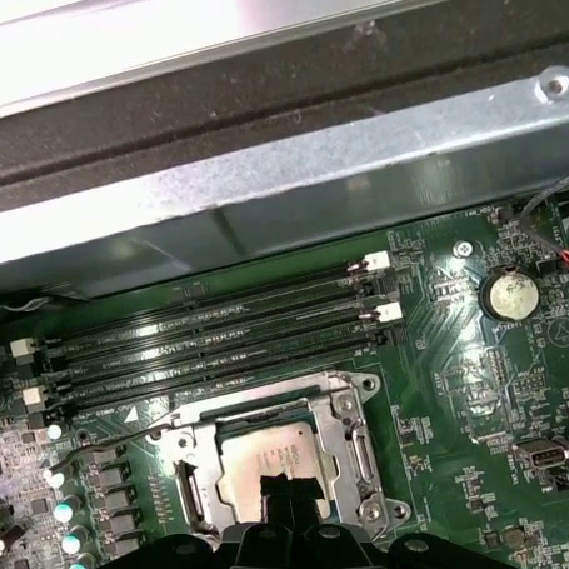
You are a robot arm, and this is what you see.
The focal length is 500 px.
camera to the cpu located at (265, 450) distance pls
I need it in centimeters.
20.4
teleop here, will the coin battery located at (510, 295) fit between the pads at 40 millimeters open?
yes
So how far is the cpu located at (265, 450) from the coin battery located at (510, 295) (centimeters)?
11.9
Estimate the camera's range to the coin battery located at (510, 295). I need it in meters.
0.202
